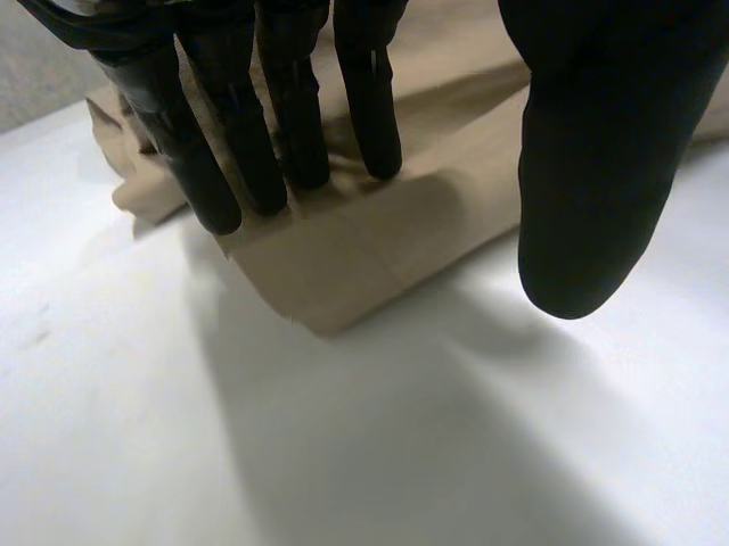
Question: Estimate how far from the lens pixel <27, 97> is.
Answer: Maybe 62.0 cm.

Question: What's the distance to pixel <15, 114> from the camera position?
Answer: Looks like 62.3 cm.

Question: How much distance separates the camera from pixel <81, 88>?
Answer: It's about 64.1 cm away.

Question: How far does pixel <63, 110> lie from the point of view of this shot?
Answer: That's 62.2 cm.

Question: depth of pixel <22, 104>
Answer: It's 62.0 cm away.

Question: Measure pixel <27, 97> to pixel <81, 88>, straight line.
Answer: Looks like 6.8 cm.

